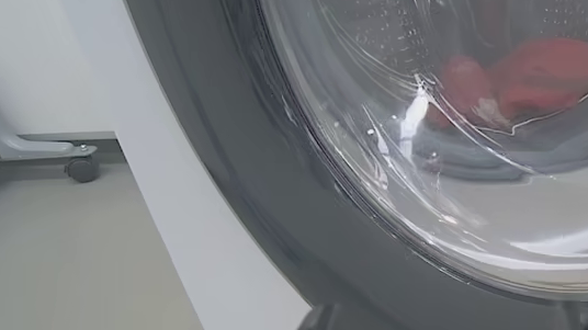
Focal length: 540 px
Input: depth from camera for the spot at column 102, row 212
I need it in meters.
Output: 1.081 meters.
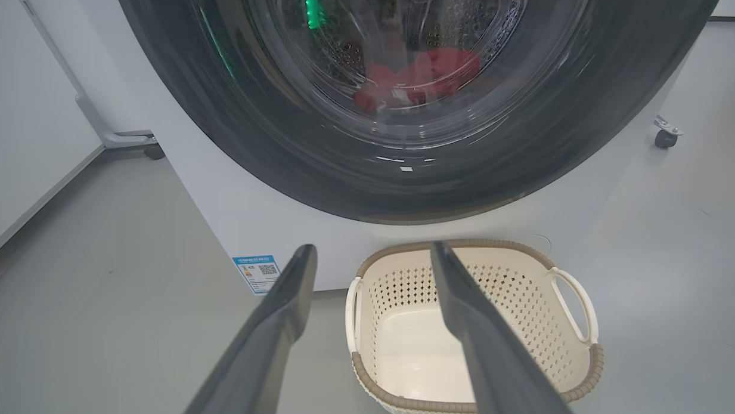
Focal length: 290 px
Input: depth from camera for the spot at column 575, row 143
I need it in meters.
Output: 0.282 meters.
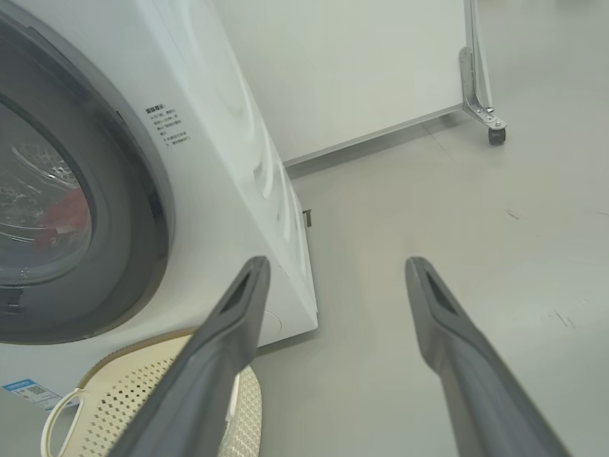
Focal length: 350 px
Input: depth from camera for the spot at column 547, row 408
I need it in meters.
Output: 0.420 meters.
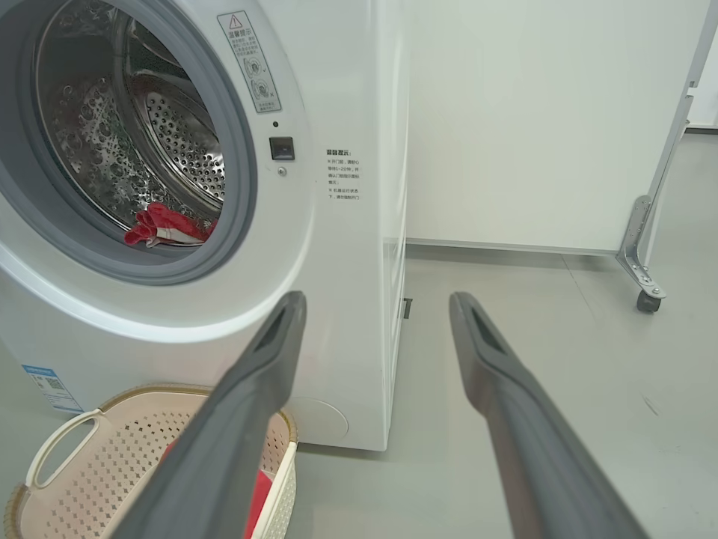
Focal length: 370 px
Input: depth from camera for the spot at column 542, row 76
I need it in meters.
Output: 0.764 meters.
